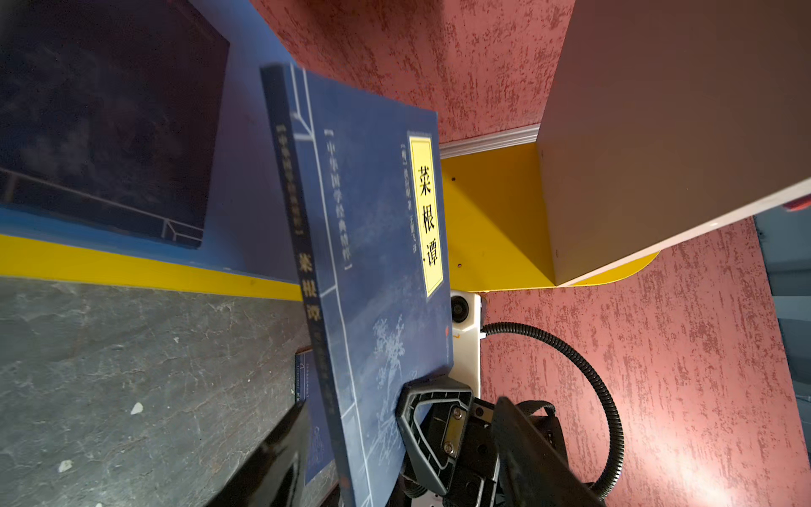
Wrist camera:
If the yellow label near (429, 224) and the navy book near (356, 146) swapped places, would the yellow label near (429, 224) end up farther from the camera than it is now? No.
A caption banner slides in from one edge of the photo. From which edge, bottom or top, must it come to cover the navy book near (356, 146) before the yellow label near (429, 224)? Top.
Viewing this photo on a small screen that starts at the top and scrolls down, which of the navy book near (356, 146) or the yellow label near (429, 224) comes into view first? The navy book.
